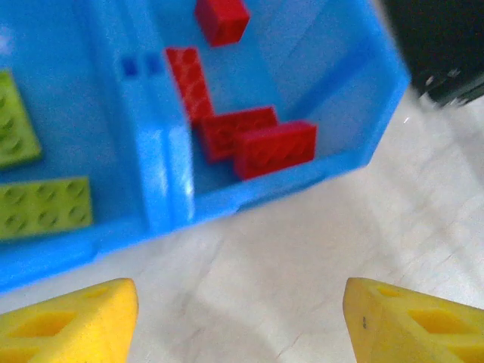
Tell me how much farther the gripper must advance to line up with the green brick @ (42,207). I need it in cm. 8.4 cm
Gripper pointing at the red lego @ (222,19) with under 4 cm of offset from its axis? no
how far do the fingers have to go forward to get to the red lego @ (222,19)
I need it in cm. 21.4 cm
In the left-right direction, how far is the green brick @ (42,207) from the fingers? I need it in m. 0.117 m left
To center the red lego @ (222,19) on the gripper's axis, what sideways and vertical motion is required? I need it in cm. 1.3 cm left / 8.7 cm up
